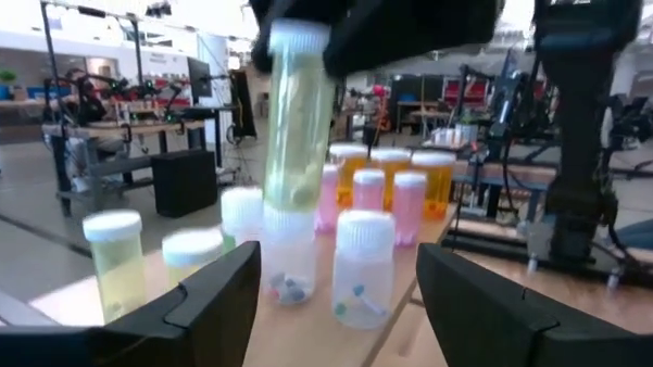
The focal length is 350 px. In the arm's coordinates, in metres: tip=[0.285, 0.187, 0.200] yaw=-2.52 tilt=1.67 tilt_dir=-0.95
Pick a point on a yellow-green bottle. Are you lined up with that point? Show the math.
Yellow-green bottle: at (298, 131)
Spot straight below the gripper: below the picture
Offset right in the picture ≈ -0.016 m
Offset up in the picture ≈ 0.029 m
Picture right, in the arm's axes = (cos(yaw), sin(yaw)) = (cos(-2.52), sin(-2.52)) = (-0.813, -0.582)
Picture up, in the arm's axes = (-sin(yaw), cos(yaw)) = (0.582, -0.813)
Move = offset right × picture right + offset up × picture up = -0.016 × (-0.813, -0.582) + 0.029 × (0.582, -0.813) = (0.030, -0.014) m
Target = tip + move = (0.285, 0.187) + (0.030, -0.014) = (0.315, 0.173) m
Distance to move = √(0.030² + (-0.014)²) = 0.033 m
Lined up (within 0.02 m)? 0.033 ≥ 0.02, so no
